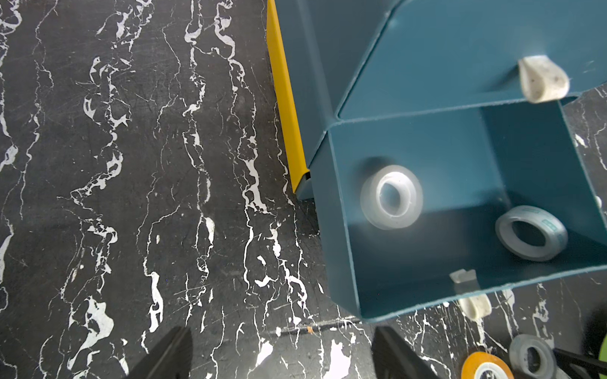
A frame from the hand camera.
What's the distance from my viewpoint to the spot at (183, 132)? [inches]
Looks like 11.2 inches.

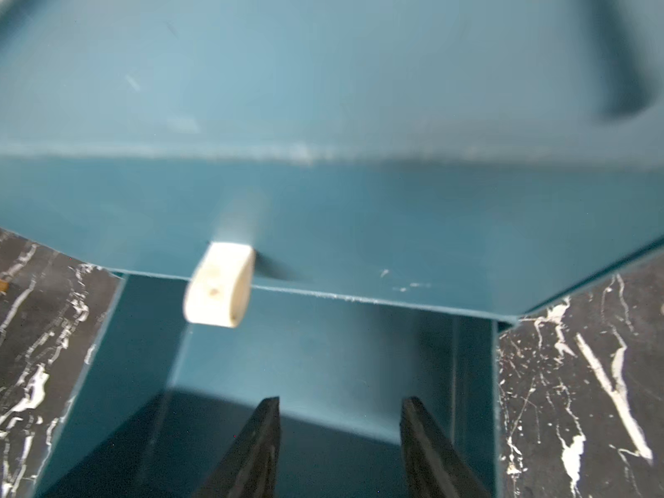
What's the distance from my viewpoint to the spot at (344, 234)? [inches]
Looks like 2.6 inches.

